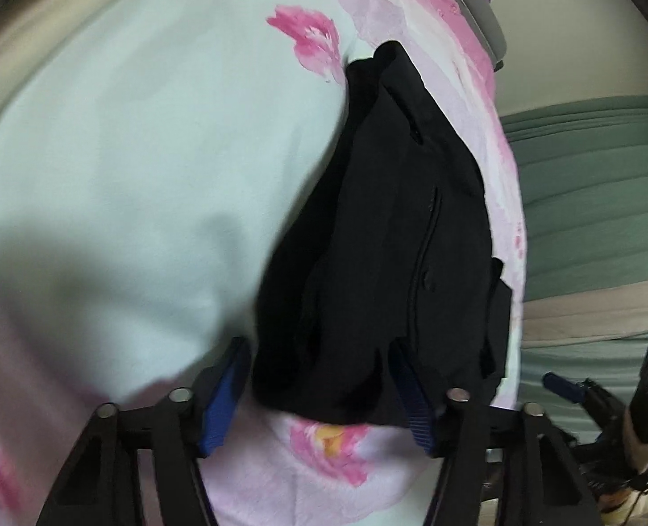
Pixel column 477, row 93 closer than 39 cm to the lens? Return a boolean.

False

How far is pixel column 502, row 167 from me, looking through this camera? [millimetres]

734 mm

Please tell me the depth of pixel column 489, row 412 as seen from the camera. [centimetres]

6.1 cm

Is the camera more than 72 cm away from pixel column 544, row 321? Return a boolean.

True

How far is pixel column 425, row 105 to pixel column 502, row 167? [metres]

0.790 m

